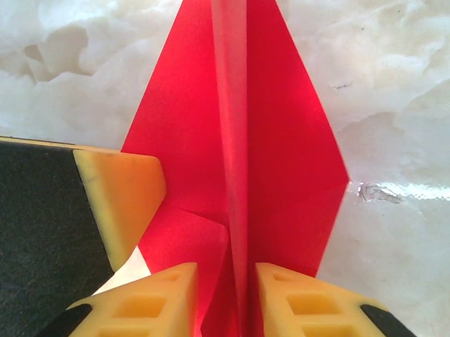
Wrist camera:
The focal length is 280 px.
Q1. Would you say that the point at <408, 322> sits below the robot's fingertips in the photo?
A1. yes

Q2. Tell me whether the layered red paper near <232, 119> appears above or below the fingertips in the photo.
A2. above

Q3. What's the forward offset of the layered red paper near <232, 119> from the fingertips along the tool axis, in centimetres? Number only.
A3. 3.9

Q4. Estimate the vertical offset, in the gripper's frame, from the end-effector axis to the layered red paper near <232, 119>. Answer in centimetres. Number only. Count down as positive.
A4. -4.3

